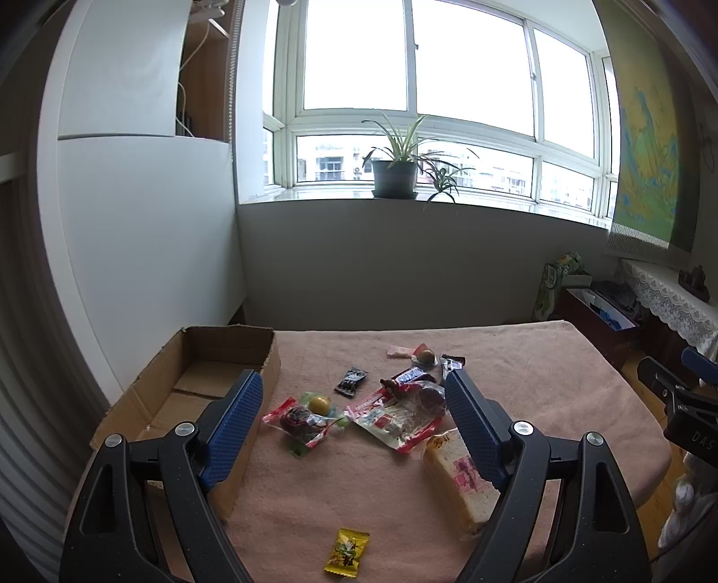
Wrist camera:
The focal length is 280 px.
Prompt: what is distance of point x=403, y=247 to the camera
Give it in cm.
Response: 84.0 centimetres

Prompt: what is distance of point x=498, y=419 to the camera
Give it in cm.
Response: 7.7 centimetres

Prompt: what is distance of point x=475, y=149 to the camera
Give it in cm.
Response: 136.7 centimetres

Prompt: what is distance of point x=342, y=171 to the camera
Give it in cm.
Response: 144.1 centimetres

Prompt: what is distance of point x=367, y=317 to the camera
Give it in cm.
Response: 94.0 centimetres

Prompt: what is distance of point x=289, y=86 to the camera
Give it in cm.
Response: 116.7 centimetres

